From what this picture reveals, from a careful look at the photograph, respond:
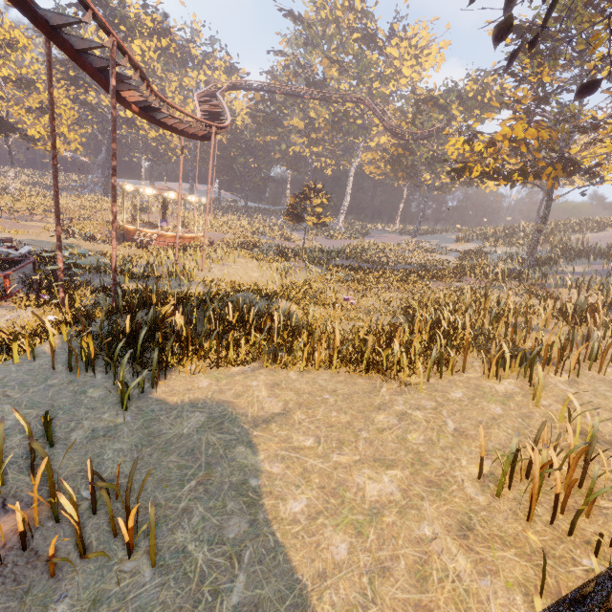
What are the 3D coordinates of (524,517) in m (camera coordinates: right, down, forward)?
(3.29, 3.19, 4.61)

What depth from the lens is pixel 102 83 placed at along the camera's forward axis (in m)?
11.1

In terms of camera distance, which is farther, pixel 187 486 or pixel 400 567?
pixel 187 486

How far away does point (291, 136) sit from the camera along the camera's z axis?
58.9 m

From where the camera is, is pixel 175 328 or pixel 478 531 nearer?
pixel 478 531

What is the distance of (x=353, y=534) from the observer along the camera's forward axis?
4.40 metres

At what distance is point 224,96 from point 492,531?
86.6 metres

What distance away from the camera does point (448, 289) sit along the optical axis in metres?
18.1

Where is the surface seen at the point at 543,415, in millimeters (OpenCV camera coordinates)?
(5375, 2477, 6922)

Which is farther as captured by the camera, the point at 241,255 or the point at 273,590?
the point at 241,255

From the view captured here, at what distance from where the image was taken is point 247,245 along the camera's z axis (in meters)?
33.5

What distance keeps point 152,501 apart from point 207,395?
3591mm

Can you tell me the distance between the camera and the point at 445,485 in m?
5.18

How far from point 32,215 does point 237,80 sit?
31.0 metres

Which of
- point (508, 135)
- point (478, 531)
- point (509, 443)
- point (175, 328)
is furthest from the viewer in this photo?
point (508, 135)

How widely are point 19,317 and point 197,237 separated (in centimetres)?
2316

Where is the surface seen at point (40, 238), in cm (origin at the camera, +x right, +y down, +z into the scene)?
(-2069, -526, 2386)

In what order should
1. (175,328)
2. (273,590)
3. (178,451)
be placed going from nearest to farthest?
(273,590)
(178,451)
(175,328)

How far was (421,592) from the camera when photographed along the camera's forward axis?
371 centimetres

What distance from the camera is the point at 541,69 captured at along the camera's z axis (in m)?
18.3

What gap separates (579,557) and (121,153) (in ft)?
294

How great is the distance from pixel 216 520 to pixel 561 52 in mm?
23648

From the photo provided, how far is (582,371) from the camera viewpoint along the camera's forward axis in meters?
8.77
